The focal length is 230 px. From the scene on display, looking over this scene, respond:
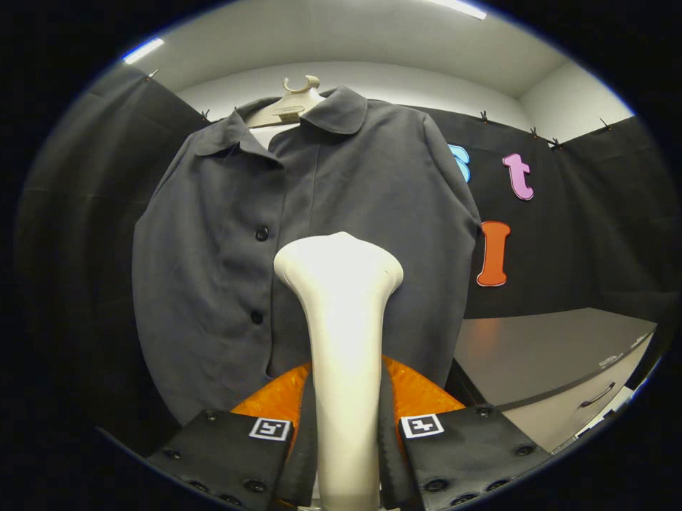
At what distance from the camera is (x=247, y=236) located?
0.816ft

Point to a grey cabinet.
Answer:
(548, 355)

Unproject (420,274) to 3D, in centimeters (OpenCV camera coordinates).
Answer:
(8.2, 2.2, 23.0)

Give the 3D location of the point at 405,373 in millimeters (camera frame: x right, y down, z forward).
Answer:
(34, 73, 107)

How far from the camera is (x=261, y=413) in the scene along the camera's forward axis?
69 mm

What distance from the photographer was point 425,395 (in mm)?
81

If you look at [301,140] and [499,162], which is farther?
[499,162]

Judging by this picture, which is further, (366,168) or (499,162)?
(499,162)

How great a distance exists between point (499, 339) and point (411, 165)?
334 mm

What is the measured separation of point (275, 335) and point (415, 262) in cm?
17.4

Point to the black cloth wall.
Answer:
[599, 233]

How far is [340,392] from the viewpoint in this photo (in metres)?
0.091

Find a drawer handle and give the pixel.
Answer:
(600,396)

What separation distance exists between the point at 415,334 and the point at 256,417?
0.638 feet

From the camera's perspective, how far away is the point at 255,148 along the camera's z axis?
0.253 meters

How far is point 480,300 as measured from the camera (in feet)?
2.915

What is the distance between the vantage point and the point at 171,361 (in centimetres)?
23.2

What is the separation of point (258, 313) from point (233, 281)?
50 millimetres

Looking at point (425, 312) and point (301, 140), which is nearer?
point (425, 312)

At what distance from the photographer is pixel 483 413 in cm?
5.3
